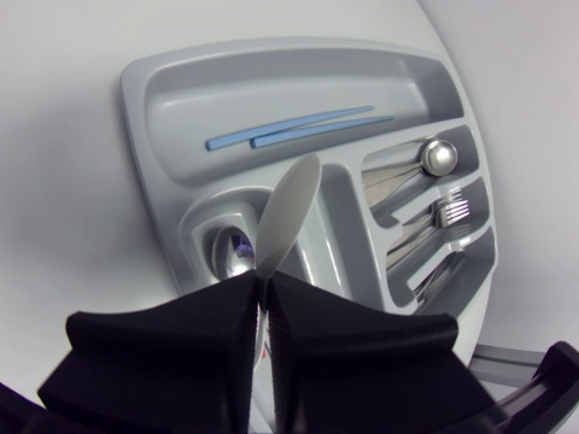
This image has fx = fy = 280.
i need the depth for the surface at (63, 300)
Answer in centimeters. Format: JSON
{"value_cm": 11.7}
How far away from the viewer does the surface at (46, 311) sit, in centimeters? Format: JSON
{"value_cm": 10.9}
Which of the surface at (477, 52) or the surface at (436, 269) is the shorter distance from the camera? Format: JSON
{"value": "surface at (436, 269)"}
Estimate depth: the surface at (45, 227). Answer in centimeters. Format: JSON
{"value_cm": 11.4}
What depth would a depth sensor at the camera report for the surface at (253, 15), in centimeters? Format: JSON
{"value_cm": 19.7}
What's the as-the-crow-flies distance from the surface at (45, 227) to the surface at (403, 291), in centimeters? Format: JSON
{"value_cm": 26.2}
